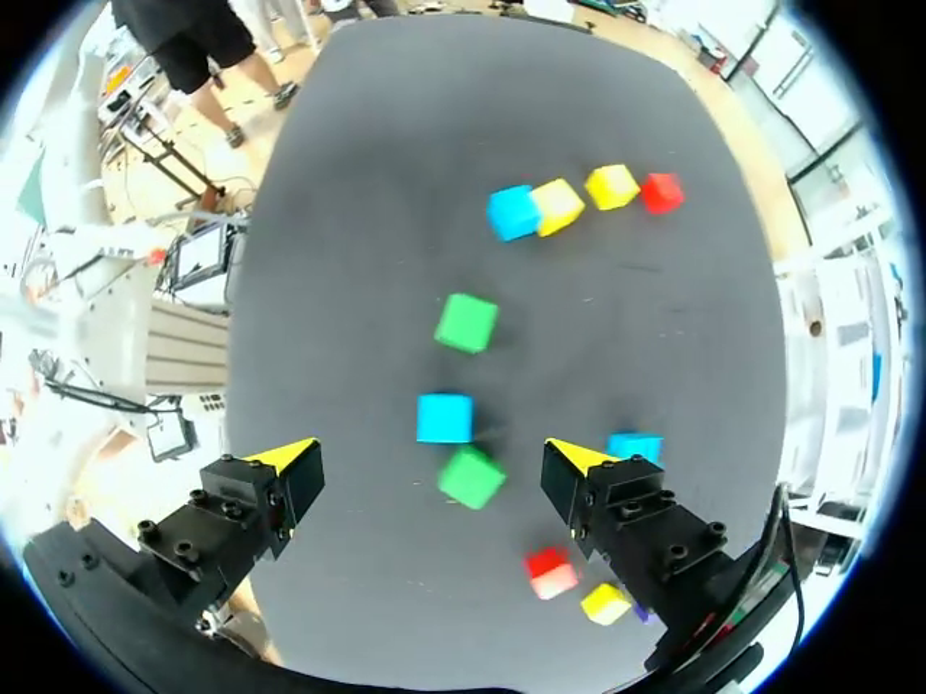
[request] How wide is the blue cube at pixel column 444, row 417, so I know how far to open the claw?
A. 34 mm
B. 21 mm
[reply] A
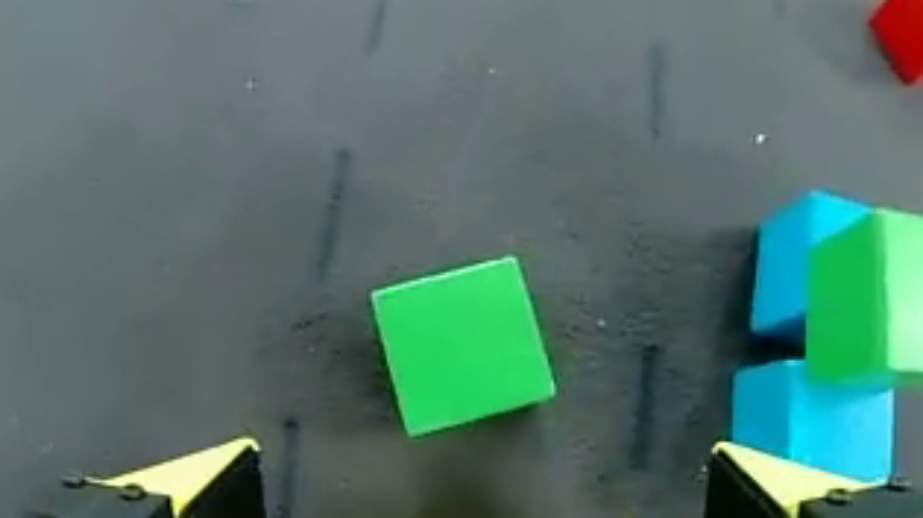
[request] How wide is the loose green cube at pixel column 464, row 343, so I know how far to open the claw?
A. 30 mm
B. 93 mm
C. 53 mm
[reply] A
